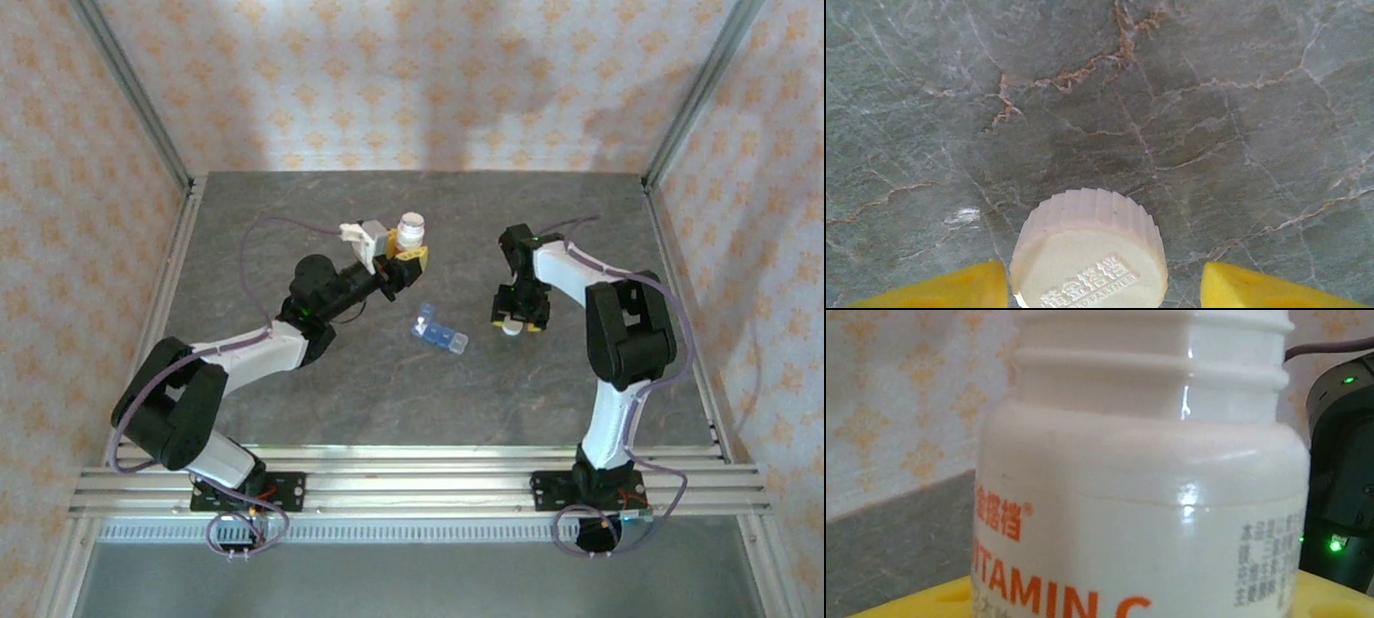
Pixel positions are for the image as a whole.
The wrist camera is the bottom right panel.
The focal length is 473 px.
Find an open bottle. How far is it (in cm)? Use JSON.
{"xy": [1135, 519], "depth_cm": 4.9}
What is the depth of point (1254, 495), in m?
0.05
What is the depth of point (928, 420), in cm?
58.4
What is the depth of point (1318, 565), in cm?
24.5
